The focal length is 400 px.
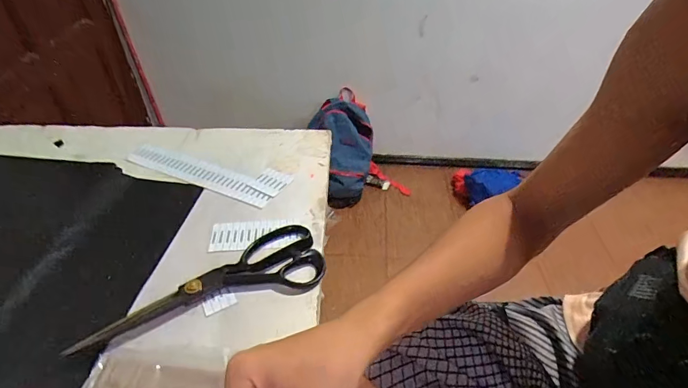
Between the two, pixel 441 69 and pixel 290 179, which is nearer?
pixel 290 179

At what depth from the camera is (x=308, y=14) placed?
48.3cm

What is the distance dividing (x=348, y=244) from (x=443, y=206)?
45.9 cm

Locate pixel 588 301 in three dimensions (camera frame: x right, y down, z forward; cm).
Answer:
(27.3, 12.0, 44.5)

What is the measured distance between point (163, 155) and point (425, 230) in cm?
125.9

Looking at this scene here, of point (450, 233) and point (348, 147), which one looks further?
point (348, 147)

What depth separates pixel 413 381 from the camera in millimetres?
412

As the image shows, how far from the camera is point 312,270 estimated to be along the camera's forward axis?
424 millimetres

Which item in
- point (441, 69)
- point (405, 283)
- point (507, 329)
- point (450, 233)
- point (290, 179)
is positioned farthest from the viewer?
point (441, 69)

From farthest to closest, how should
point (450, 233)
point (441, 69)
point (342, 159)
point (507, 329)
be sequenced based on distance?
point (342, 159), point (441, 69), point (507, 329), point (450, 233)

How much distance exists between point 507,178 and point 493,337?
4.849 feet

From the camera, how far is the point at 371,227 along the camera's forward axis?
5.276 feet

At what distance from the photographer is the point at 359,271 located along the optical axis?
151.0 centimetres

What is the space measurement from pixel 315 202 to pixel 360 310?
23.0 cm

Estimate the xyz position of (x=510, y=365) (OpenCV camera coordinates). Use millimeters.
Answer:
(161, 165, 384)

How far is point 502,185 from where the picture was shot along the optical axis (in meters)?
1.736

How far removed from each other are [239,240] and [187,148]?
0.677 feet

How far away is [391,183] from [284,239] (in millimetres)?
1365

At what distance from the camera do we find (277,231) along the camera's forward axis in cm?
45.5

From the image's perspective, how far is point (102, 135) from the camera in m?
0.591

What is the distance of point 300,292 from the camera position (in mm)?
404

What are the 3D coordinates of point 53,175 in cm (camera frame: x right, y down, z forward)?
(-38.1, -2.4, 52.4)
